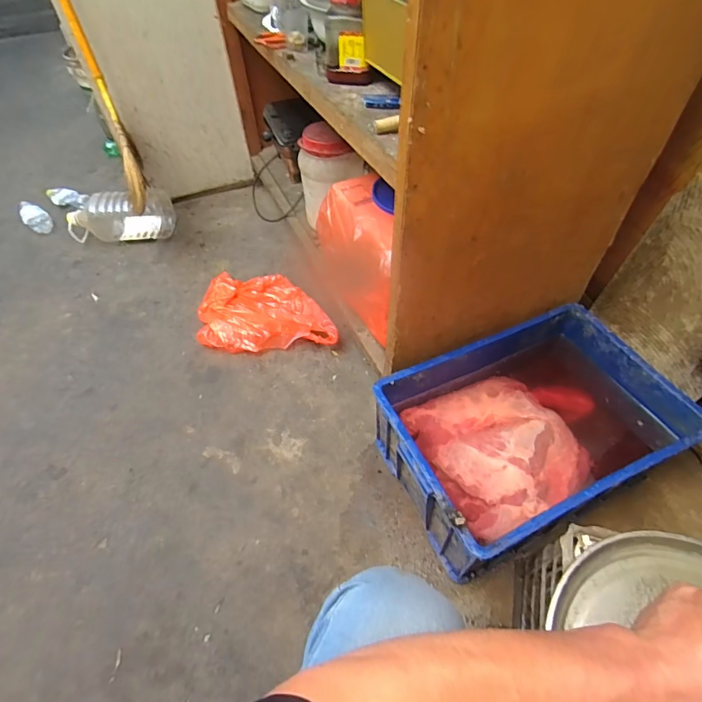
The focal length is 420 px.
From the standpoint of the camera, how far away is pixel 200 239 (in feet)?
4.964

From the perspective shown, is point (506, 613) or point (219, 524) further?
point (219, 524)

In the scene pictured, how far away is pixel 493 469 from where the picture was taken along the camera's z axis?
2.605 feet

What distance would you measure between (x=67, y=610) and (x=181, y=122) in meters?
1.443

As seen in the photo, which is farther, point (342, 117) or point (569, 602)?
point (342, 117)

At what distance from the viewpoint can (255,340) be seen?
114.4 cm

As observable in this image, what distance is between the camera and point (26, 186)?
178.6 centimetres

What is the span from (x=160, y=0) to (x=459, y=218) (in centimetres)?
122.5

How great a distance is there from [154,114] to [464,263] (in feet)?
4.152

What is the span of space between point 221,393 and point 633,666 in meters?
0.946

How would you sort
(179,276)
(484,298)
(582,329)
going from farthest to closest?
(179,276)
(582,329)
(484,298)

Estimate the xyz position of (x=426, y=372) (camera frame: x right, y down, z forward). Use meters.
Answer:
(0.154, 0.043, 0.848)

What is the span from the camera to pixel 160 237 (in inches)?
59.16

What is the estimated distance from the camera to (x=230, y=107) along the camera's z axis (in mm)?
1464

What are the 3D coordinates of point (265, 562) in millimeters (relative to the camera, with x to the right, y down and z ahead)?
(-169, 417, 825)

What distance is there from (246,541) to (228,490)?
4.61 inches

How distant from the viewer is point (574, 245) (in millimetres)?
800

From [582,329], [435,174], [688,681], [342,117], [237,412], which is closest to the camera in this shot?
[688,681]

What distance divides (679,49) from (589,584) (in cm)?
73.9

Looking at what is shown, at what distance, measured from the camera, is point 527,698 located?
10.91 inches

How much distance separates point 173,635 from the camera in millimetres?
753

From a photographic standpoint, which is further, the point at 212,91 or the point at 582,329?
the point at 212,91

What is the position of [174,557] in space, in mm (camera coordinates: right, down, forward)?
(-352, 412, 833)
